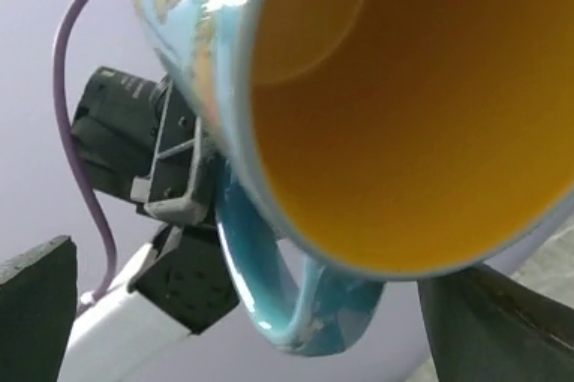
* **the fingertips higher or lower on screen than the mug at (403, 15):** lower
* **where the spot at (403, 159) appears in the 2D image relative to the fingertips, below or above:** above
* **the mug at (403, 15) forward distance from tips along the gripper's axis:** 4.7cm
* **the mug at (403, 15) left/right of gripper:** right
